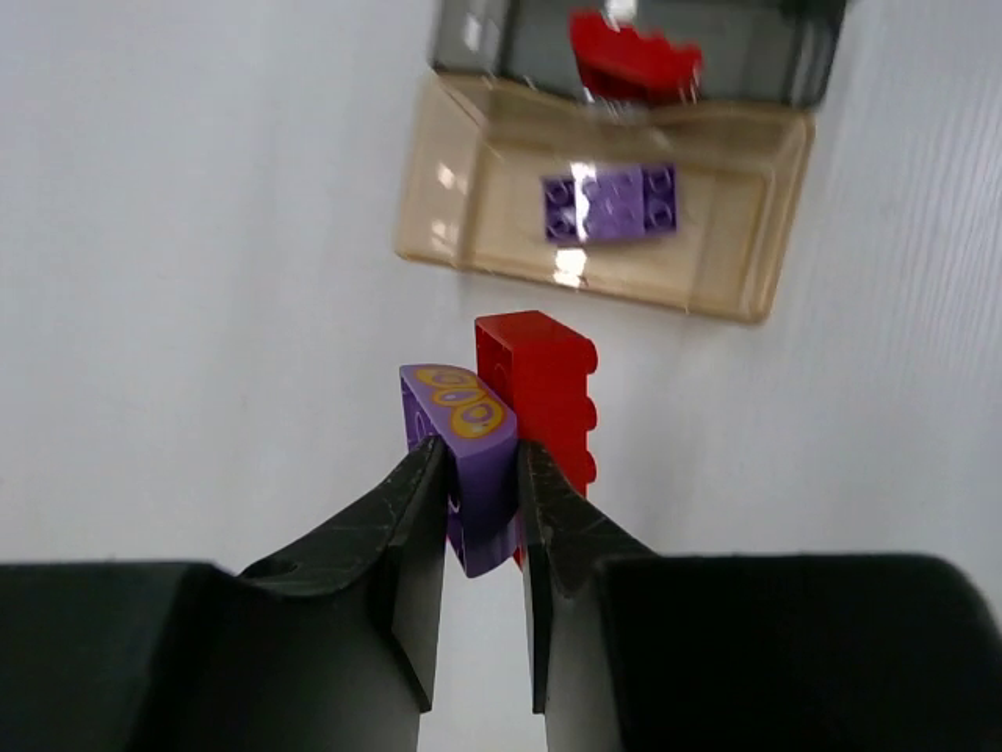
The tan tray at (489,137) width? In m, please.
That'd be about 0.082 m.

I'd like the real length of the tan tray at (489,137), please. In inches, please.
Best guess, 6.2 in.

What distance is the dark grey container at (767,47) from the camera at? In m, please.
The depth is 0.281 m.

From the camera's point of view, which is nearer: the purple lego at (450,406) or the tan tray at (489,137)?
The purple lego is closer to the camera.

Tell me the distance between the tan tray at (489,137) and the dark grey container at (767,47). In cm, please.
That's roughly 13.8 cm.

